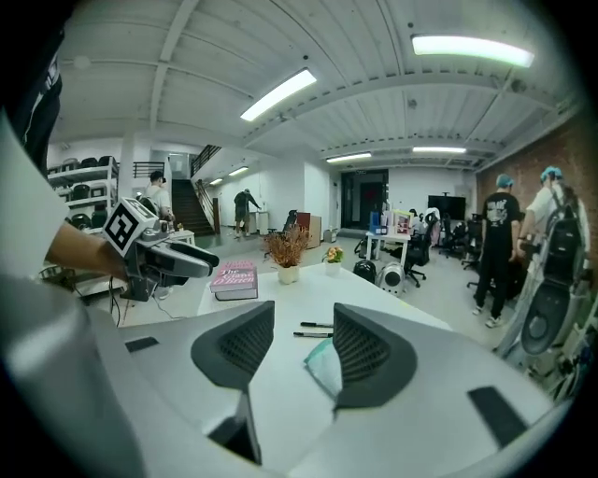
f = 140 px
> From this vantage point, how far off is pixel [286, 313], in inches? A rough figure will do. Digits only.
17
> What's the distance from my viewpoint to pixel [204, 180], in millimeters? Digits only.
5454
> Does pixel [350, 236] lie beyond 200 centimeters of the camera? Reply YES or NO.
YES
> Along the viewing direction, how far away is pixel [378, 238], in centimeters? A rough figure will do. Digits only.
173
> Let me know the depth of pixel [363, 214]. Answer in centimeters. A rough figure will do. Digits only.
468
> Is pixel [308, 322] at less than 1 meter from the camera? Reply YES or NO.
YES
